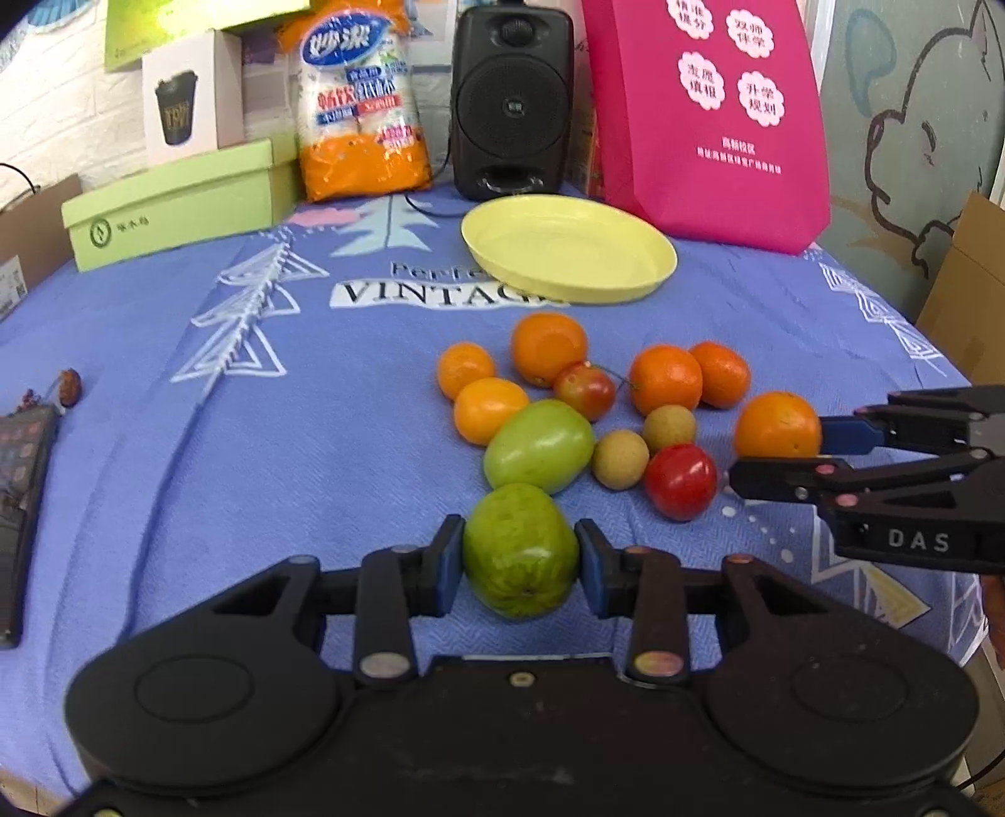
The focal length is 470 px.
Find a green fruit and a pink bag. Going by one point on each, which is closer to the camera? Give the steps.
Green fruit: at (521, 548), depth ≈ 12.8 cm
Pink bag: at (713, 148), depth ≈ 41.6 cm
Depths: 12.8 < 41.6
Closer to the camera: green fruit
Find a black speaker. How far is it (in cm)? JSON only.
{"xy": [510, 95], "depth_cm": 40.3}
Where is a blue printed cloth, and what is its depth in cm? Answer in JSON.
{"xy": [190, 477], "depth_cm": 18.1}
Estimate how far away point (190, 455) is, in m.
0.19
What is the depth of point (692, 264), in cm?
40.8
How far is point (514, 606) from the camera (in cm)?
12.9
